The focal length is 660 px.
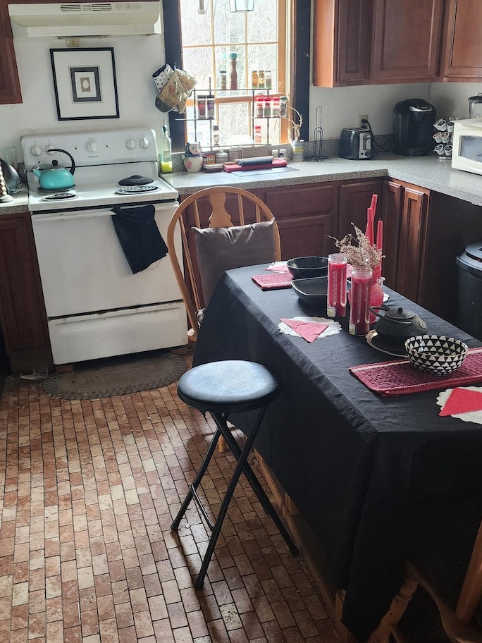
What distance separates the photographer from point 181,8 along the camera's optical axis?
12.8 ft

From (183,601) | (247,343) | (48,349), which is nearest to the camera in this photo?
(183,601)

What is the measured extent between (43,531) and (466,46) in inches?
128

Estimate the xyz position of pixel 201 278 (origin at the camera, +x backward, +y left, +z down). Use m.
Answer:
(-2.78, 0.17, -0.18)

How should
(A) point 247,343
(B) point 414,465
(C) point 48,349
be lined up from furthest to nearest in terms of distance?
(C) point 48,349, (A) point 247,343, (B) point 414,465

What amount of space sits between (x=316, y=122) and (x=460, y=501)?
3.27 meters

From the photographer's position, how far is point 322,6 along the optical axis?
399cm

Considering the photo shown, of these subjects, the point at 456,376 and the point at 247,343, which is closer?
the point at 456,376

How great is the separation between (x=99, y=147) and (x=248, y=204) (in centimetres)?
96

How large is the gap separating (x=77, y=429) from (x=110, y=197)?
1198 millimetres

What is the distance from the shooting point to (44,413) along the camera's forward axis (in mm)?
3180

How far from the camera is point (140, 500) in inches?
98.5

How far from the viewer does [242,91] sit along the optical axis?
4192 millimetres

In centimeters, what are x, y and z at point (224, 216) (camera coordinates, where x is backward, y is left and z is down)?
(-297, 8, -47)

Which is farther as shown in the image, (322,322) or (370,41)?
(370,41)

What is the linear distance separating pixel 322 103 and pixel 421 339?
288cm

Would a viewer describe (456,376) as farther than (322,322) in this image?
No

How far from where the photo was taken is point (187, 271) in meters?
3.23

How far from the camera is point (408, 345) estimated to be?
183 cm

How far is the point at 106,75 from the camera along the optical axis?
3.82 metres

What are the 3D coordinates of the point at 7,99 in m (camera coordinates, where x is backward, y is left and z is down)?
(-3.49, 1.25, -1.19)

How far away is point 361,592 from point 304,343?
2.35 ft

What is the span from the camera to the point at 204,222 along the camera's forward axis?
3649 millimetres
